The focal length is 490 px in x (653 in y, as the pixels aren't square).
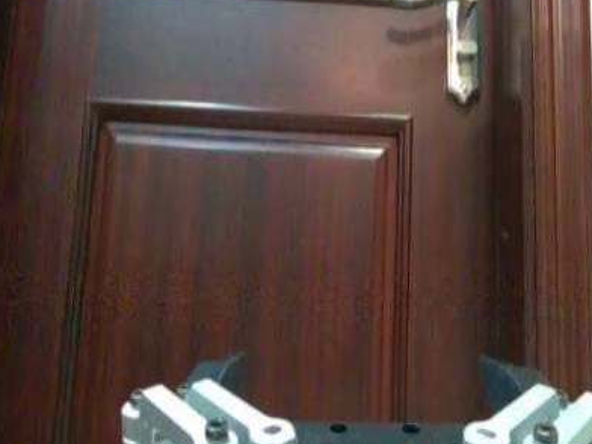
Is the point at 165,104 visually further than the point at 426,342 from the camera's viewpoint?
Yes

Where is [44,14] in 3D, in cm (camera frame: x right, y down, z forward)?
(-32.8, -20.6, 67.7)

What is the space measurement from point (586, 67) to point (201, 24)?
0.47 m

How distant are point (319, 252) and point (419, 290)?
0.13m

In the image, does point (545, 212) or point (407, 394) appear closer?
point (545, 212)

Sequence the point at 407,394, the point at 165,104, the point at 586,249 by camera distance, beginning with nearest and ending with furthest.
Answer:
the point at 586,249 → the point at 407,394 → the point at 165,104

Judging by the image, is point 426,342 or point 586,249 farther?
point 426,342

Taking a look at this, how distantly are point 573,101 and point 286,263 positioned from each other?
1.171 feet

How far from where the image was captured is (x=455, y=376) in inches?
23.24

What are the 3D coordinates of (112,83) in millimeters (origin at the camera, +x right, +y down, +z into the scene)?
(-235, -135, 662)

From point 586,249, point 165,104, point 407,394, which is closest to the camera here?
point 586,249

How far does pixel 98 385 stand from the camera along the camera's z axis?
0.62 metres

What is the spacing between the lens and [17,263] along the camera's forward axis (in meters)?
0.64

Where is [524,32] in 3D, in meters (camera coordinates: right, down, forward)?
(0.263, -0.163, 0.540)

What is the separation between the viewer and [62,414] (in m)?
0.62

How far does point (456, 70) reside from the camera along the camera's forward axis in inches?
24.36

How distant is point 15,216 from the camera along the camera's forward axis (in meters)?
0.65

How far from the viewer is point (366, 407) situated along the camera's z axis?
1.960 feet

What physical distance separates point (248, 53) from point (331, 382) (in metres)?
0.33

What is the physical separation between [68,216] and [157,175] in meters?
0.12

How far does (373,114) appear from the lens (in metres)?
0.63

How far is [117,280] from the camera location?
63.5 centimetres

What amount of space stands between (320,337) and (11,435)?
0.38m
